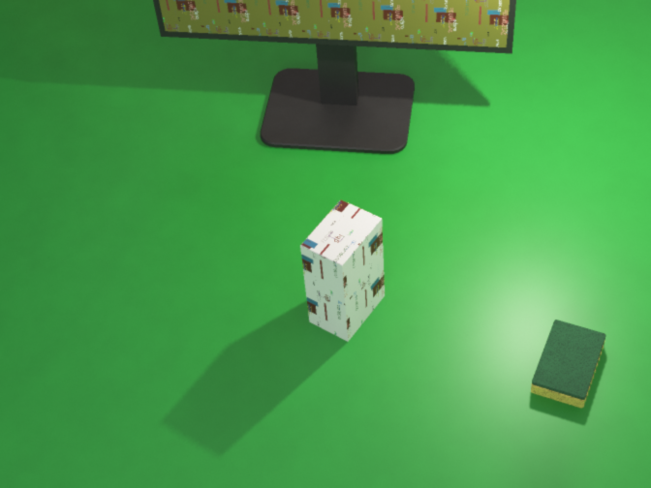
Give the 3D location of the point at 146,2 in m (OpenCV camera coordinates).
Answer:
(-0.301, -0.407, 1.967)

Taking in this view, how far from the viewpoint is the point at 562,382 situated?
139.6 centimetres

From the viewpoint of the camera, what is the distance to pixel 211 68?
6.062ft

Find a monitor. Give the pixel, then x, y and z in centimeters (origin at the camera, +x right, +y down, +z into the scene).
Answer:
(336,32), at (1.6, -29.9, 164.1)

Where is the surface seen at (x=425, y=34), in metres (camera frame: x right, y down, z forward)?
(0.140, -0.293, 1.621)

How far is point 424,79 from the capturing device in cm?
180.0

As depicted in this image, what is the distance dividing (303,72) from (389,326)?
0.504m

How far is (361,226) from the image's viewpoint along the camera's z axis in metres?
1.406

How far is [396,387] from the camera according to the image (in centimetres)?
143.6

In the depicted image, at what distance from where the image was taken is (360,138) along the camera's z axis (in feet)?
5.609

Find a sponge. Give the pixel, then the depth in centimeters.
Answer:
(568,363), 141.4 centimeters

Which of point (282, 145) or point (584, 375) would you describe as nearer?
point (584, 375)

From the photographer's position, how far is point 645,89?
69.15 inches

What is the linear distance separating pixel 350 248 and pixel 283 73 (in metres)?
0.518

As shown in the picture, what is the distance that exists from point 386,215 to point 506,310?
0.229 m

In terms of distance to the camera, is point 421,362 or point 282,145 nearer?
point 421,362

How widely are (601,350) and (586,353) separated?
0.020 m

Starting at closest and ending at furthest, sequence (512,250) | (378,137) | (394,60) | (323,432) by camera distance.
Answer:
1. (323,432)
2. (512,250)
3. (378,137)
4. (394,60)

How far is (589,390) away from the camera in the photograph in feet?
4.643
